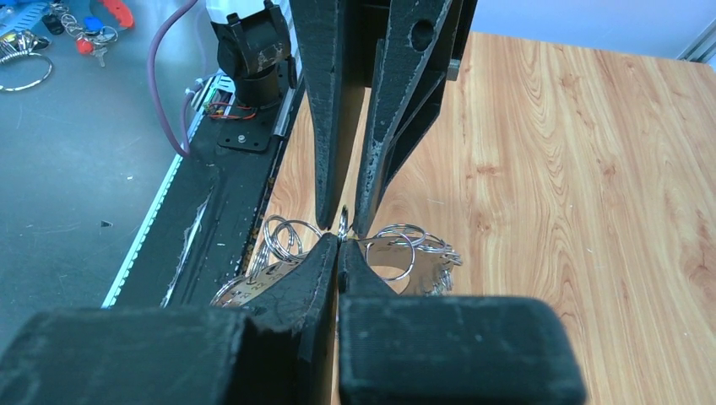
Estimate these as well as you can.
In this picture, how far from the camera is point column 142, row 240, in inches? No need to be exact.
17 inches
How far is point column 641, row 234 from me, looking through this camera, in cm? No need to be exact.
47 centimeters
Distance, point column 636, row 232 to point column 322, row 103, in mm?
514 millimeters
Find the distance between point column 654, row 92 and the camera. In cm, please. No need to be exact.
61 centimeters
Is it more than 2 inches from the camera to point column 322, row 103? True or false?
True
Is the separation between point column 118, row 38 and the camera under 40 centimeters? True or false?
False
